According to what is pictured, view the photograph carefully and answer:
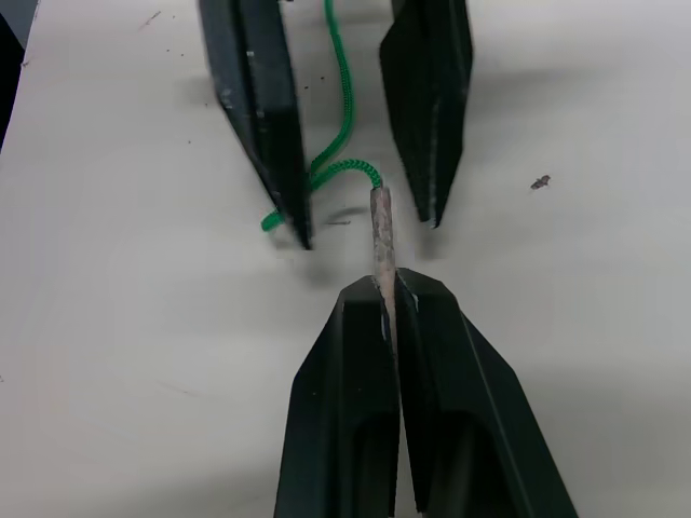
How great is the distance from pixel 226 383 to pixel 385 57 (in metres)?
0.094

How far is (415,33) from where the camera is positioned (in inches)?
3.72

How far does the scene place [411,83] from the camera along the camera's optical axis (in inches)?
3.93

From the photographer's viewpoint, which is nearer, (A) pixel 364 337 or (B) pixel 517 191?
(A) pixel 364 337

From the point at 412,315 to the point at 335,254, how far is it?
45 mm

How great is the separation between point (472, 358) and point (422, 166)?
0.162 feet

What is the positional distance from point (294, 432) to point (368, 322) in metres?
0.021

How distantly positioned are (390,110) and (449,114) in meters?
0.028

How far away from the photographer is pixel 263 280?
113mm

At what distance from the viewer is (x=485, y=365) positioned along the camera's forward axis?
6.7 centimetres

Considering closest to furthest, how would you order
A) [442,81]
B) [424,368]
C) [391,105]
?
1. [424,368]
2. [442,81]
3. [391,105]

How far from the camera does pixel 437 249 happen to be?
11.4cm

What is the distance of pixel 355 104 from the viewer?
13.4 cm

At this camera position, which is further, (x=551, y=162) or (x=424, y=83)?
(x=551, y=162)

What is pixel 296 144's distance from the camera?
8.5cm

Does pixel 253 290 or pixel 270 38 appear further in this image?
pixel 253 290

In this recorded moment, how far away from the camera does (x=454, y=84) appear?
8.9 centimetres

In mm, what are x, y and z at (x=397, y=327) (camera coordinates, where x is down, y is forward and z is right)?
(14, 84, 10)

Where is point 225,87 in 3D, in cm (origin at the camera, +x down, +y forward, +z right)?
(-3.2, 8.1, -2.4)

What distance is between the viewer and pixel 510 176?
0.413 feet

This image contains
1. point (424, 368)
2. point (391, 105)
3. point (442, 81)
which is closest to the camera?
point (424, 368)

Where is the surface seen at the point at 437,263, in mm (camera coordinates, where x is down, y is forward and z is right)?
(2, 113, 24)

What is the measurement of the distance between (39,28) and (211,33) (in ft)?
0.415
